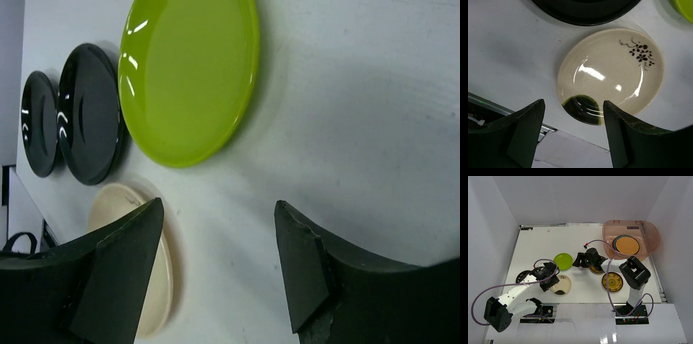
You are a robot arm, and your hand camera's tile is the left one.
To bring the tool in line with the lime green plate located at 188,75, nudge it left.
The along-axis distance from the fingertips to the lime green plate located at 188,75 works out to 0.112 metres.
